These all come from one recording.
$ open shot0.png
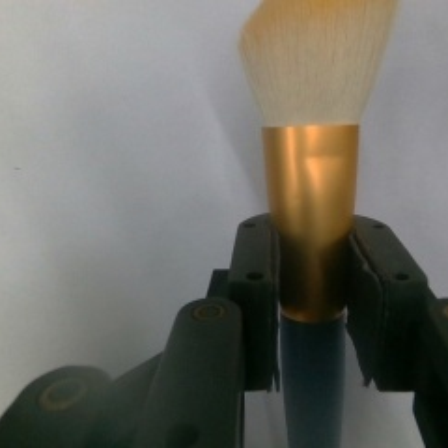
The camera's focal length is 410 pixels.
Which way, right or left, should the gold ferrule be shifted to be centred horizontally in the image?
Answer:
left
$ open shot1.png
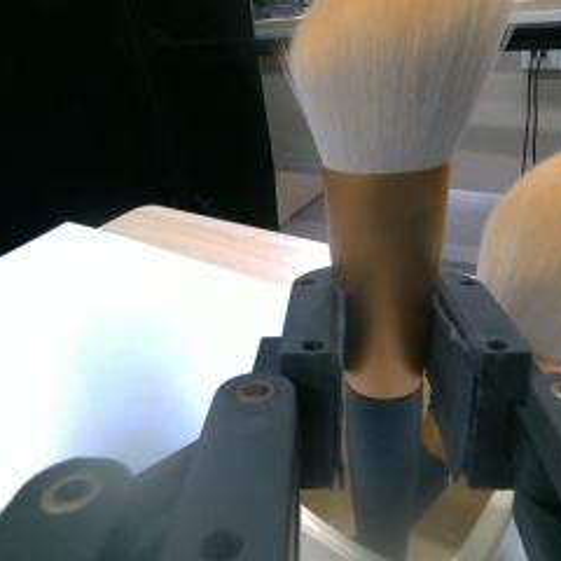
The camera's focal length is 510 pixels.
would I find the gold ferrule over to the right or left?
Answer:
right
